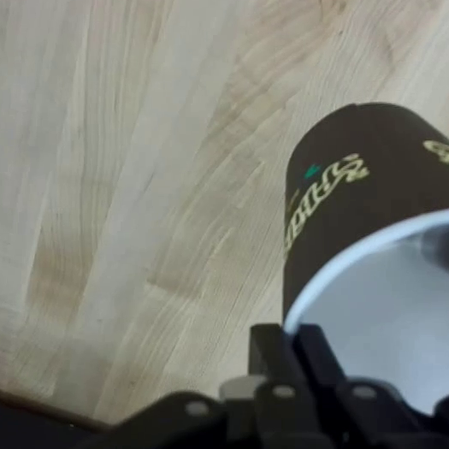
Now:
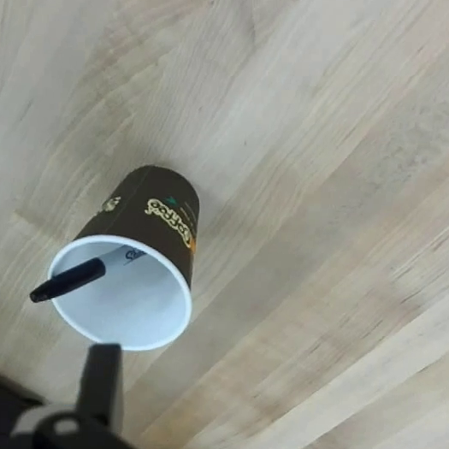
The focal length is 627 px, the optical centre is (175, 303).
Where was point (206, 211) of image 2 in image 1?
hidden
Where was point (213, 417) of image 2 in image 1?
hidden
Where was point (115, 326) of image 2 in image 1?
hidden
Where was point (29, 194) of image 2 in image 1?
[160, 262]
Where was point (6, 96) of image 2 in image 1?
[127, 173]
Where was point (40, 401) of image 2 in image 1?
out of view
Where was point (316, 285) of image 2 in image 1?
out of view
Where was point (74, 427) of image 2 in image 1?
on the gripper
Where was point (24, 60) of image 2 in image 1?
[142, 134]
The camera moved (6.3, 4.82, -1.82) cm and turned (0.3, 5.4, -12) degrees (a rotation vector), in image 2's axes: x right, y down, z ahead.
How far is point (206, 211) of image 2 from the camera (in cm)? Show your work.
In image 1: hidden, so can't triangulate
Estimated depth ≈ 45.3 cm
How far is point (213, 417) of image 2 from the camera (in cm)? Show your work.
In image 1: hidden, so can't triangulate
Estimated depth ≈ 60.9 cm
